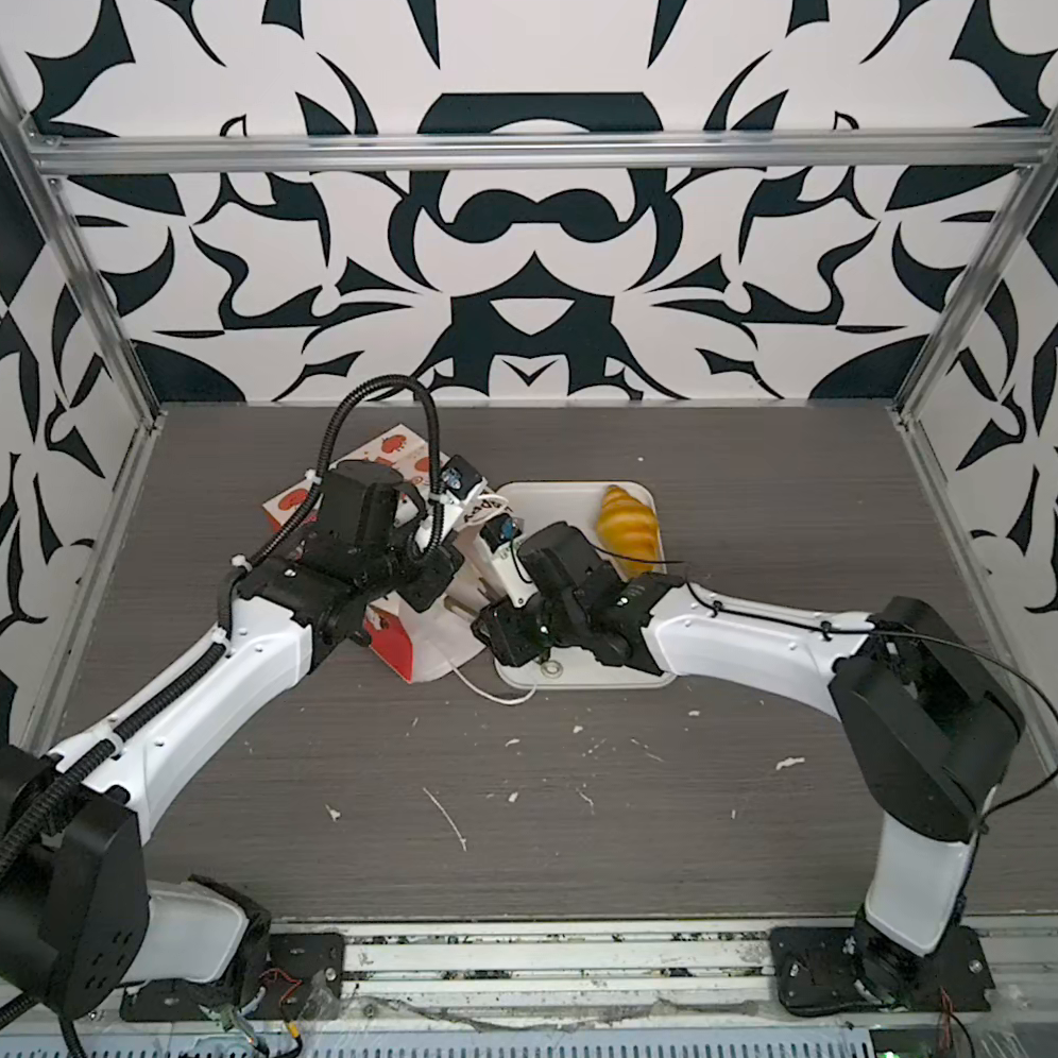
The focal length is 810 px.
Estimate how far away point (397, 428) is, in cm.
106.3
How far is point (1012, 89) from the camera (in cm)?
90.9
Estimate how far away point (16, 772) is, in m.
0.430
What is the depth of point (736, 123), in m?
0.946
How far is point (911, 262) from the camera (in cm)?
109.9
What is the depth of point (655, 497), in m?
1.099
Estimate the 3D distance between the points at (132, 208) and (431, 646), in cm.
67.7
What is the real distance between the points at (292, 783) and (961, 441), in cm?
98.8
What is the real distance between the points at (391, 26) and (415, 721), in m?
0.761
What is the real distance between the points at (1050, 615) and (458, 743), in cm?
72.0
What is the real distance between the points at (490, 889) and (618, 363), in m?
0.750
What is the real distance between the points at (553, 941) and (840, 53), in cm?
97.7
